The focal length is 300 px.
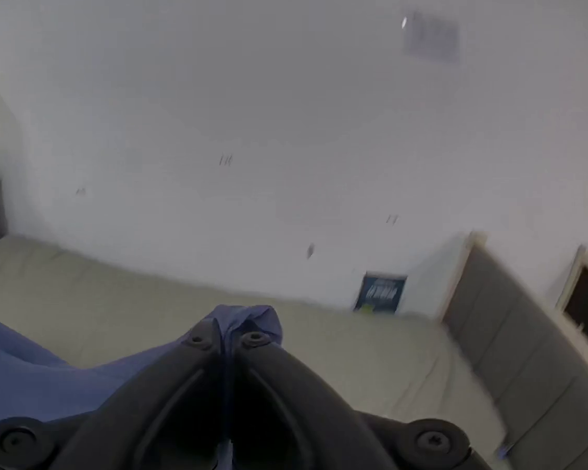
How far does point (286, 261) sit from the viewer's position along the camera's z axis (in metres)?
1.118

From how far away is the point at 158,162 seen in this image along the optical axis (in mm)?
984

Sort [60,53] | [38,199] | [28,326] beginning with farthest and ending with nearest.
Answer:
[38,199], [60,53], [28,326]

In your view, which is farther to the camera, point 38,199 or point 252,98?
point 38,199

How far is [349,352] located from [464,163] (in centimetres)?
75.6

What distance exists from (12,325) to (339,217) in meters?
1.139

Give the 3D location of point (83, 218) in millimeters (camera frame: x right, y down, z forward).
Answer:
(-926, -51, 1078)

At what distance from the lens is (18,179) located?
3.331 feet

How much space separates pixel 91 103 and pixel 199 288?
0.859 metres

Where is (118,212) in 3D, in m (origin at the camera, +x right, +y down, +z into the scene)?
(-0.713, -0.080, 1.060)

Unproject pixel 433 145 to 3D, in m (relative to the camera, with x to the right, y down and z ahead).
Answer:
(0.504, -0.293, 0.955)

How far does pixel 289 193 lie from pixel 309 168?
10.8 centimetres

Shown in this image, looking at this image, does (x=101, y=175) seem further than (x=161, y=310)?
Yes

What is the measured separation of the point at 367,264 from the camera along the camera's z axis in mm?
1119

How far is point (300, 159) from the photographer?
978mm

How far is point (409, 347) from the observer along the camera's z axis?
88.9cm

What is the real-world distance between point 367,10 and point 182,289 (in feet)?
3.897

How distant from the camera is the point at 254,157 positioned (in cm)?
97.7

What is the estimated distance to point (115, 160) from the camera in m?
0.981

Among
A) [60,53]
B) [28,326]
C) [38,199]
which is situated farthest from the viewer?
[38,199]

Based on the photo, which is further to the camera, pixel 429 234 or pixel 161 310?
pixel 429 234

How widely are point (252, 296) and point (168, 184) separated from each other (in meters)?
0.525

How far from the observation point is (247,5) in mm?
778
